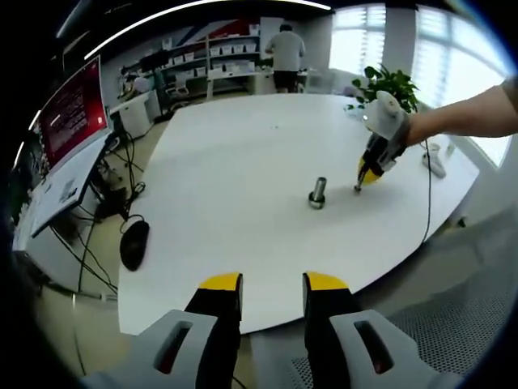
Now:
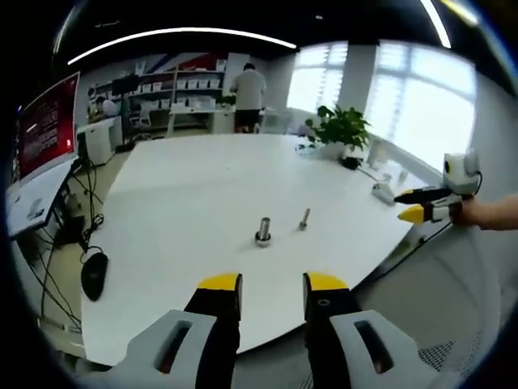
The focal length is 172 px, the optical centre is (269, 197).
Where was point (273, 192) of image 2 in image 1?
[324, 152]
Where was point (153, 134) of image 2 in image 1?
[192, 101]
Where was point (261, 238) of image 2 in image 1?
[315, 199]
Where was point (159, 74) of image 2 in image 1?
[189, 46]
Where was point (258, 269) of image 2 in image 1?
[310, 234]
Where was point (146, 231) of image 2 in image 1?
[191, 195]
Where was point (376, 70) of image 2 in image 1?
[419, 35]
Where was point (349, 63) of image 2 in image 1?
[389, 26]
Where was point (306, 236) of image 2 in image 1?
[359, 201]
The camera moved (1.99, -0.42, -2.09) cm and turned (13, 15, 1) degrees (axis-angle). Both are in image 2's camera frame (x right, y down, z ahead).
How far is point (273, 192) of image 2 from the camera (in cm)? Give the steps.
Match in image 1: (324, 152)
Lens distortion: small
Corrected for the turn = (324, 152) rotated by (-13, -15, -1) degrees = (276, 193)
Parallax in x = 276 − 273 = 3 px, too small to triangulate
Depth by eye ≈ 56.5 cm
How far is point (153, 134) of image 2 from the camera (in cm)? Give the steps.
Match in image 1: (192, 101)
Lens distortion: too large to triangulate
Depth by eye ≈ 333.1 cm
